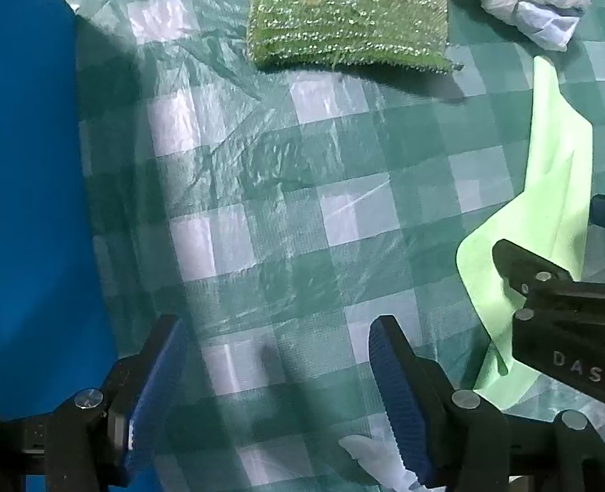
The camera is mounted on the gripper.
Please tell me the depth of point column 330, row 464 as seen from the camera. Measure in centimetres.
18.6
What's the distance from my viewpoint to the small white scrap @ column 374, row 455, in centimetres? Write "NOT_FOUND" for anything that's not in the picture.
18.3
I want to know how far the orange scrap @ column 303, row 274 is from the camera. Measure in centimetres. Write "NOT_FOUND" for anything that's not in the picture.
NOT_FOUND
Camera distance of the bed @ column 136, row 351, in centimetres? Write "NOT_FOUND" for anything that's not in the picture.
NOT_FOUND
